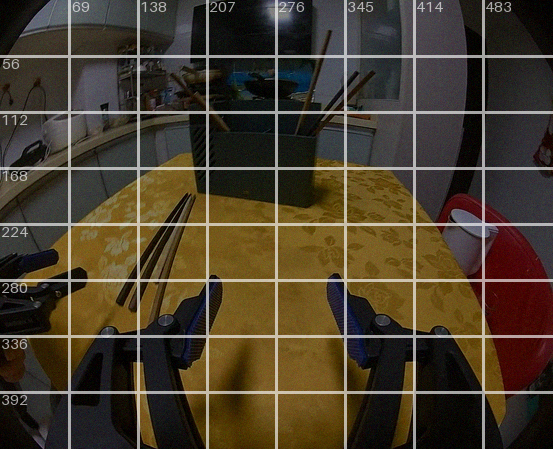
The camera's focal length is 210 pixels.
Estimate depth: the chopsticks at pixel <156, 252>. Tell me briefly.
That's 22.8 cm.
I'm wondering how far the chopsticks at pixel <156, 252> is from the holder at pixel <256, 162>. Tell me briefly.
Best guess: 19.2 cm.
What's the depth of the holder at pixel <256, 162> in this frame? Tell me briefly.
The camera is 31.3 cm from the holder at pixel <256, 162>.
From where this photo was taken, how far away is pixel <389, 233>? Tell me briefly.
Estimated at 28.2 cm.
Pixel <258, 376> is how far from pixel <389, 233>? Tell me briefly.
I get 25.8 cm.
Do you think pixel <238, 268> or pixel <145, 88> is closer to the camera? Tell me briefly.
I'd say pixel <238, 268>.
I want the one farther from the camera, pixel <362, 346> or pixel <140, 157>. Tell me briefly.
Pixel <140, 157> lies farther out.
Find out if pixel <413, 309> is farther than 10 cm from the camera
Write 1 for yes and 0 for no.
1
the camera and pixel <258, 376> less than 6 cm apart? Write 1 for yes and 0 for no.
0
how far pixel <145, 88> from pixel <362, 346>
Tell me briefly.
Just about 175.3 cm.
